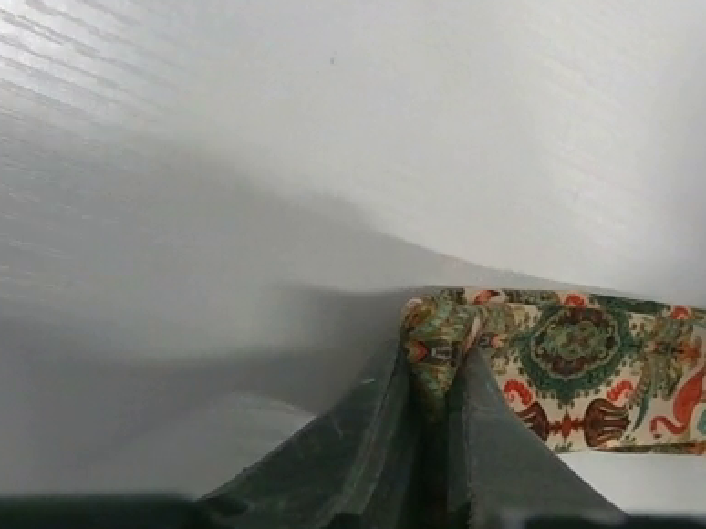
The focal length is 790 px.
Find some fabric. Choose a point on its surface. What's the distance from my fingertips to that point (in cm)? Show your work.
Where the fingertips would meet: pixel (439, 358), depth ≈ 14.9 cm
Fabric: pixel (628, 374), depth ≈ 19.8 cm
Forward = object depth − fingertip depth = 19.8 − 14.9 = 4.9 cm
Right of the fingertips ≈ 4.5 cm
Down from the fingertips ≈ 1.0 cm
Total distance = √(forward² + right² + down²) = √(4.9² + 4.5² + 1.0²) = 6.7 cm
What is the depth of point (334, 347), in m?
0.157
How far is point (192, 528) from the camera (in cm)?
3.5
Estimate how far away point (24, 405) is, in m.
0.123
